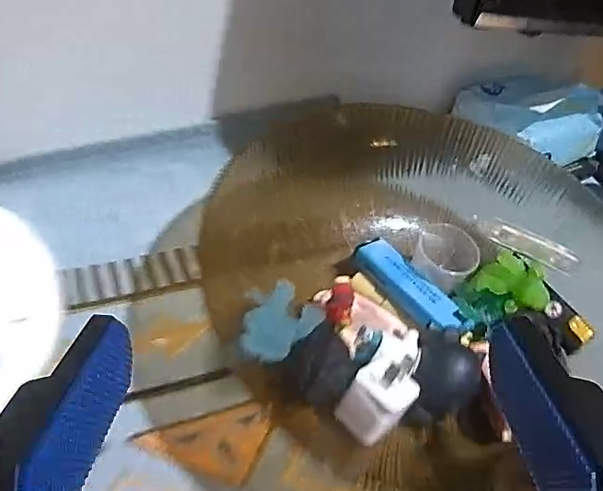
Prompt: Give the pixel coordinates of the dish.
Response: column 311, row 165

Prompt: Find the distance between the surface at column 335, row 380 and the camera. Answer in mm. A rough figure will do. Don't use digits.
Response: Two hundred fifty-nine millimetres.

